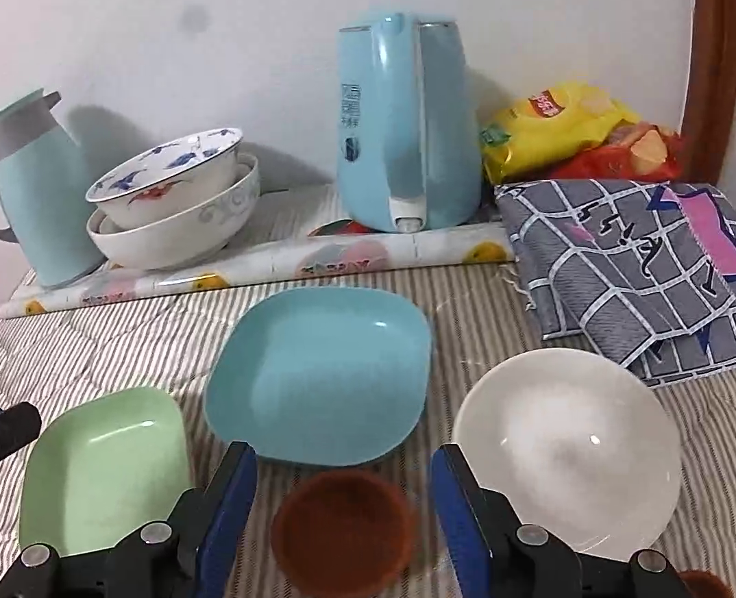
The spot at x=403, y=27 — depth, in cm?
25.5 centimetres.

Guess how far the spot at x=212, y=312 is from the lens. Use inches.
14.2 inches.

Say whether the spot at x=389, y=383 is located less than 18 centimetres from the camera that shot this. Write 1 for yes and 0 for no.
0

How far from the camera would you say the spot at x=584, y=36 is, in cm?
39.7 centimetres.

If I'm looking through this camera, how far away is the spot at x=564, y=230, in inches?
11.5 inches.

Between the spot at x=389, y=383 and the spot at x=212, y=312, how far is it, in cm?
18.0 centimetres.

